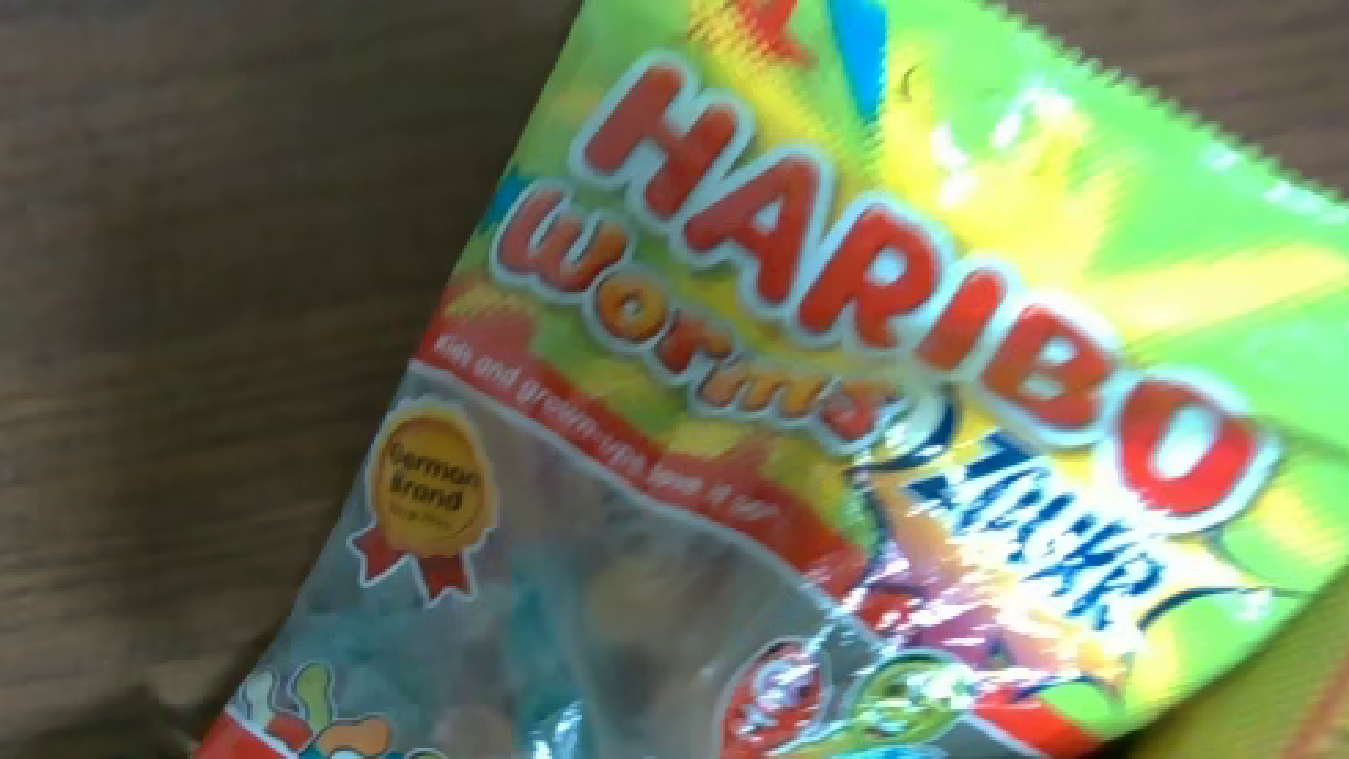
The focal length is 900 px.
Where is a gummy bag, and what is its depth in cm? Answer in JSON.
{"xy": [913, 422], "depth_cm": 12.6}
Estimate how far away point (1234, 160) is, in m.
0.121
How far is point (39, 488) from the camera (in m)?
0.154
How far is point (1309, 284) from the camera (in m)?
0.121
